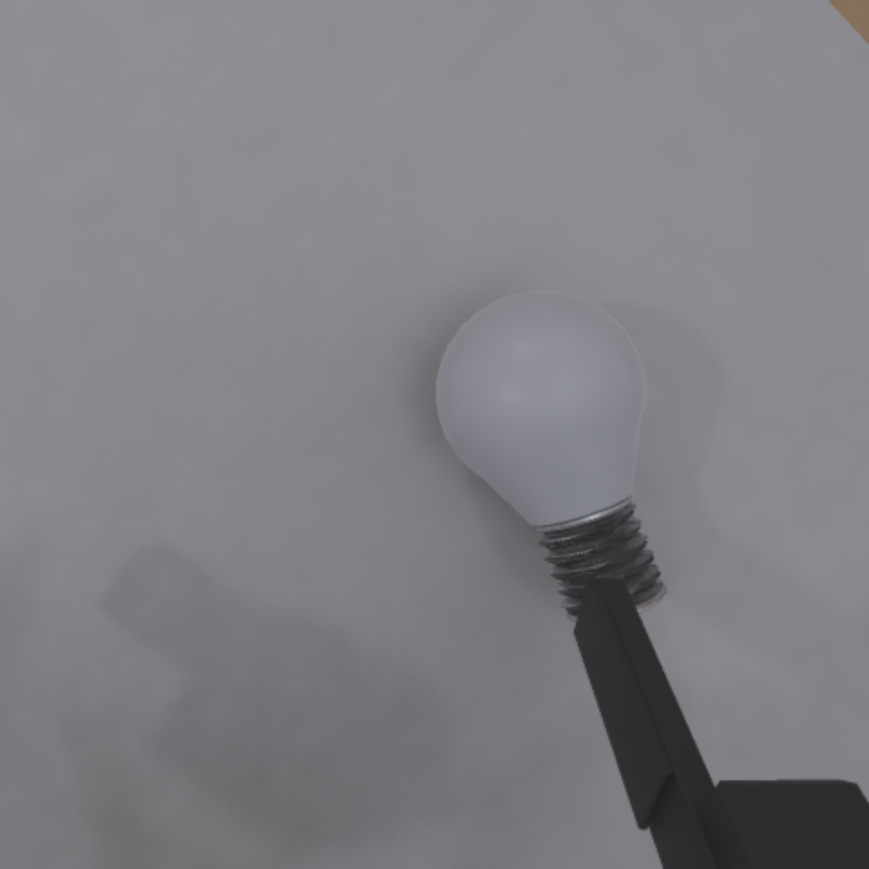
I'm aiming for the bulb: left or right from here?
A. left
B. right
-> B
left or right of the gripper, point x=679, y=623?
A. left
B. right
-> B
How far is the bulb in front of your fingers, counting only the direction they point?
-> 0.012 meters
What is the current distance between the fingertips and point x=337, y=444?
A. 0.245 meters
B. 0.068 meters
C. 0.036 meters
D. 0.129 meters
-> C
